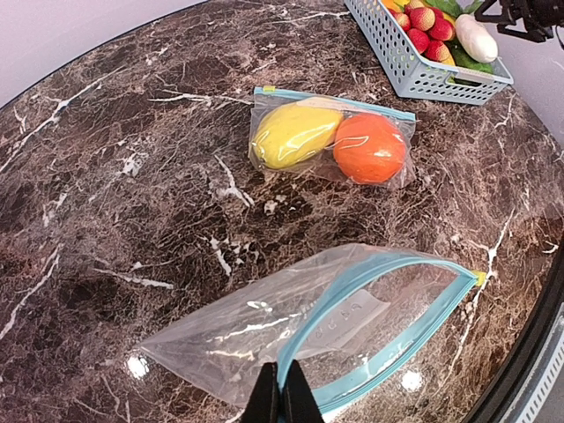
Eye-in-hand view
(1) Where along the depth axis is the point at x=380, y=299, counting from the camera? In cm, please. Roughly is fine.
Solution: 24cm
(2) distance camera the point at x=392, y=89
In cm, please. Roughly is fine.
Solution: 40cm
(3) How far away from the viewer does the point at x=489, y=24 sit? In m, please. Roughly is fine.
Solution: 0.48m
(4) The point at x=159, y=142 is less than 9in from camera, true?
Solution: no
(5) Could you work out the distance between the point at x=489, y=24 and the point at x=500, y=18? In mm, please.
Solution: 336mm
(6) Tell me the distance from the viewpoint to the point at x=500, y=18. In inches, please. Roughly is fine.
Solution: 11in
